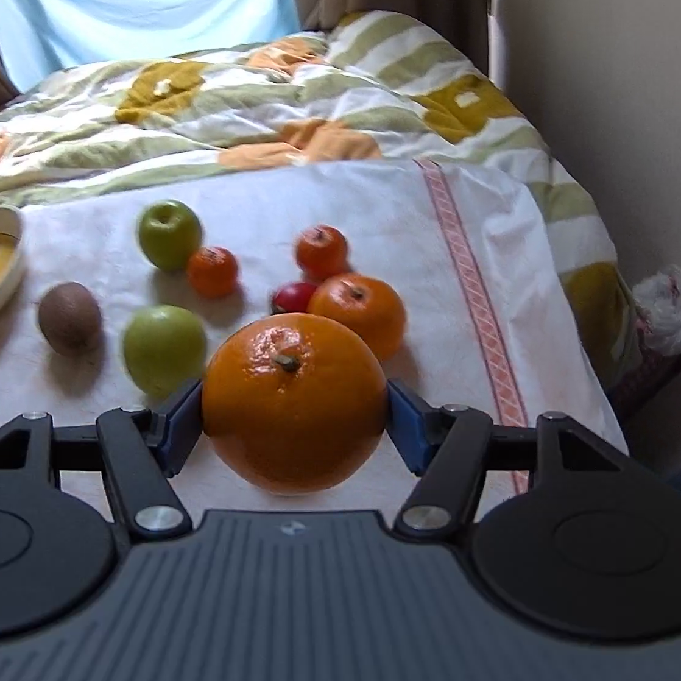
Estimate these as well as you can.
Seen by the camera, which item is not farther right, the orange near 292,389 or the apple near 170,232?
The apple
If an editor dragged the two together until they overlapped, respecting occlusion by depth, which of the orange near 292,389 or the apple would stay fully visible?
The orange
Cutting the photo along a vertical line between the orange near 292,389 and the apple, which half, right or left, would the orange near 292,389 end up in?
Right
